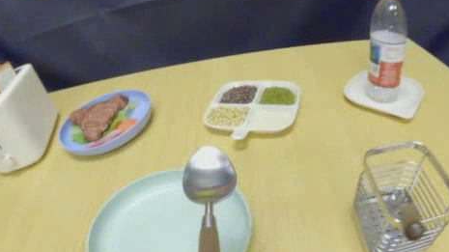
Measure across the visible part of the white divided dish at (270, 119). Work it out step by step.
True size ≈ 16.4 cm
Opposite edges: (206, 110), (297, 110)
Apparent size = 297 − 206 = 91 px
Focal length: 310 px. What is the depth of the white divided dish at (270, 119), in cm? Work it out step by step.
Distance from the camera = focal length × true size / apparent size = 310 × 16.4 / 91 = 55.9 cm
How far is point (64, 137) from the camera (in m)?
0.567
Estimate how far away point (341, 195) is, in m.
0.374
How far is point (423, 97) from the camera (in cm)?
50.0
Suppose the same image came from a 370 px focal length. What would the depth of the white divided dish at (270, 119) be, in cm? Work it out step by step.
Distance from the camera = focal length × true size / apparent size = 370 × 16.4 / 91 = 66.7 cm
